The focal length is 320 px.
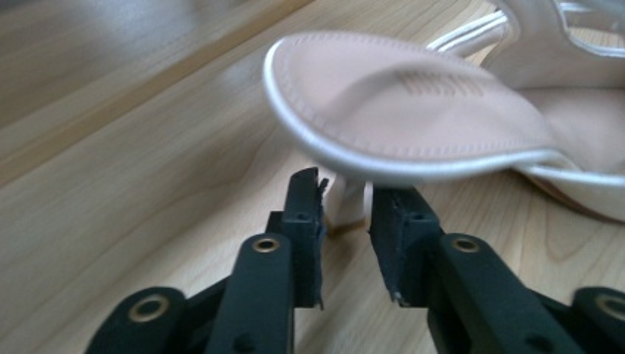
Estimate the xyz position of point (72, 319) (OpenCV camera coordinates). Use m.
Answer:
(-0.076, 0.046, 0.102)

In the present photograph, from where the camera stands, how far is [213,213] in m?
0.125

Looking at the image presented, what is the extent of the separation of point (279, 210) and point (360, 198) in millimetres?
39

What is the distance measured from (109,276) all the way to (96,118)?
0.256 feet

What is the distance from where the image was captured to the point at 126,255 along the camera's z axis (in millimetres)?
114

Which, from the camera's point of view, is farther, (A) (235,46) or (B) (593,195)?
(A) (235,46)

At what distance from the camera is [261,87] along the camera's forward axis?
168mm

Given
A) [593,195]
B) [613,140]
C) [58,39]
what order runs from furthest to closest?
1. [58,39]
2. [613,140]
3. [593,195]

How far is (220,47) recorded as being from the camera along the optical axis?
0.182 metres

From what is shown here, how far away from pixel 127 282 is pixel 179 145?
6.2 centimetres

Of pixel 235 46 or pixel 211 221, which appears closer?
pixel 211 221

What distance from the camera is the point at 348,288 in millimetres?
110

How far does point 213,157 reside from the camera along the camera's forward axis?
141 mm

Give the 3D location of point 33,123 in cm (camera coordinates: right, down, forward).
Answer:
(-12.3, -2.4, 14.0)

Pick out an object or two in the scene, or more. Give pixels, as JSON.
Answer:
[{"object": "raised sole", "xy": [411, 111]}]

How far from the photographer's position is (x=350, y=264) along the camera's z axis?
0.115m

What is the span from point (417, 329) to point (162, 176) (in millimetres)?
114

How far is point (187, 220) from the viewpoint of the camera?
12.3cm
